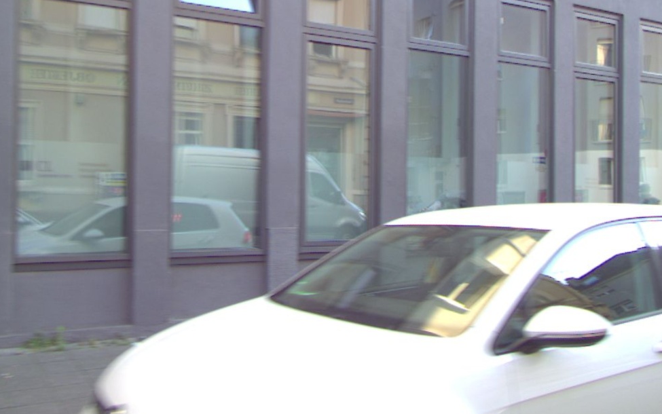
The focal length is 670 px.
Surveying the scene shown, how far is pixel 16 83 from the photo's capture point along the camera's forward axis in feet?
19.8

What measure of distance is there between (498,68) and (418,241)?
6.97 m

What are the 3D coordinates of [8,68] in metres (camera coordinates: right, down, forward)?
(-2.77, -1.15, 5.44)

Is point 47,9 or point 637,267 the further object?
point 47,9

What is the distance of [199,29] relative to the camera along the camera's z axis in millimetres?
7191

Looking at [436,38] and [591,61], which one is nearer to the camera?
[436,38]

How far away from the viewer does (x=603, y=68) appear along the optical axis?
997 centimetres

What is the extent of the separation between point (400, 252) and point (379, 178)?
451 cm

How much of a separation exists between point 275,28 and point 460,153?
9.59ft

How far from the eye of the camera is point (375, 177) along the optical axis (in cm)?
769

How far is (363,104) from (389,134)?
43 cm

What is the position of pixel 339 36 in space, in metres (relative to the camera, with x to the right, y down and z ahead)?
(0.09, -1.81, 7.36)

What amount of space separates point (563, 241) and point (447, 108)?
19.3 ft

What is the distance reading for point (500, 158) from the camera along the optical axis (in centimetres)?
922

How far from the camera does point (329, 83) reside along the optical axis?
812cm

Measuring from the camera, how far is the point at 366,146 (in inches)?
302

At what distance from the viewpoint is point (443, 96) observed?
888 centimetres

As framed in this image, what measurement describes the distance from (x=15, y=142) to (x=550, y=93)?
6.86 m

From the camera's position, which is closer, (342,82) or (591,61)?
(342,82)

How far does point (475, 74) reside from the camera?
28.0 ft

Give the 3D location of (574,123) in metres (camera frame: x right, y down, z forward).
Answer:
(3.68, -1.25, 10.72)

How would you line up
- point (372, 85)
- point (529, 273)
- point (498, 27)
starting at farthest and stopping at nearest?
point (498, 27) → point (372, 85) → point (529, 273)

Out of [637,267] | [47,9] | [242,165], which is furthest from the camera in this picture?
[242,165]
